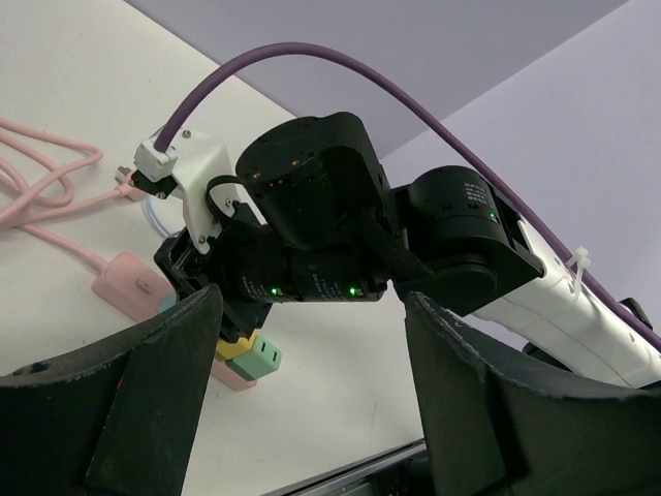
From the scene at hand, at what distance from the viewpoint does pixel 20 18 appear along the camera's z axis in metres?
0.452

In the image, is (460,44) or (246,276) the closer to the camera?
(246,276)

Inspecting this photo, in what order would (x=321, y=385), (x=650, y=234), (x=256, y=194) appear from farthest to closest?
1. (x=650, y=234)
2. (x=321, y=385)
3. (x=256, y=194)

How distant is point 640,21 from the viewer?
0.806 meters

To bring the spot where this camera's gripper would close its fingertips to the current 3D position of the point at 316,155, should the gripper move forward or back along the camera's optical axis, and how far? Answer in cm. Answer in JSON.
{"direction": "forward", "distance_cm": 4.6}

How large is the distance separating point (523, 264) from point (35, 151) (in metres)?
0.446

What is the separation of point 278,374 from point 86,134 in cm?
36.8

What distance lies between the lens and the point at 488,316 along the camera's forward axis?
268 millimetres

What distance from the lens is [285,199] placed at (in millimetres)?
208

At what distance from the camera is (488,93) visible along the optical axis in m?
0.980

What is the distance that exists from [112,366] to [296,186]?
13.8 centimetres

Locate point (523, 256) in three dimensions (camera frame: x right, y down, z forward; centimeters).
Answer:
(11.0, 0.3, 22.7)

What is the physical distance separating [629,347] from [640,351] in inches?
0.48

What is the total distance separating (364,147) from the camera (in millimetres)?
208

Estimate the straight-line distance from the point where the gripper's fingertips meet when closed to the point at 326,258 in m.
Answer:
0.102

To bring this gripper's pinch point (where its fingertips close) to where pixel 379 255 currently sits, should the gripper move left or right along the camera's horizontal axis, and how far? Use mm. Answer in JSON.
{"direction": "right", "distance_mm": 34}

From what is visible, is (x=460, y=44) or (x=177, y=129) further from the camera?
(x=460, y=44)

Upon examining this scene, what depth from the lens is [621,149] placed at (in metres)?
0.787

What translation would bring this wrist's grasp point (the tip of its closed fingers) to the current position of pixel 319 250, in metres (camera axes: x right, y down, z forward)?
(0.000, -0.018, 0.099)

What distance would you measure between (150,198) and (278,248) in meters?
0.289

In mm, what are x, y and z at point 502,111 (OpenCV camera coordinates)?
(411, -330, 951)

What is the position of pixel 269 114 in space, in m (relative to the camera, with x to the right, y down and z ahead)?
(-0.121, -0.275, 0.813)

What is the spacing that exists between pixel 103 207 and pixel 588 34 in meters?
1.001

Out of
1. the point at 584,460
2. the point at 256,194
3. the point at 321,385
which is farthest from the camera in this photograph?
the point at 321,385

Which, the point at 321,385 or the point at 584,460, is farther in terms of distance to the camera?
the point at 321,385

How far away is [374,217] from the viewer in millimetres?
221

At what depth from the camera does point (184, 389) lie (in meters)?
0.113
